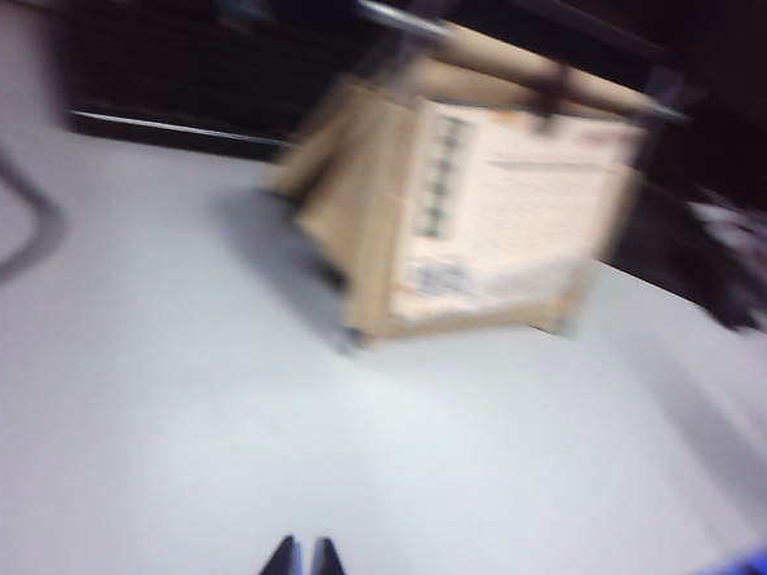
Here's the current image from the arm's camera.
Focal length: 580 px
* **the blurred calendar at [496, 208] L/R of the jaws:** Right.
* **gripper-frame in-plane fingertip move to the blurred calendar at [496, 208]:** 0.08 m to the right; 0.03 m down.
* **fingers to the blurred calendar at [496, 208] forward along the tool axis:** 0.25 m.
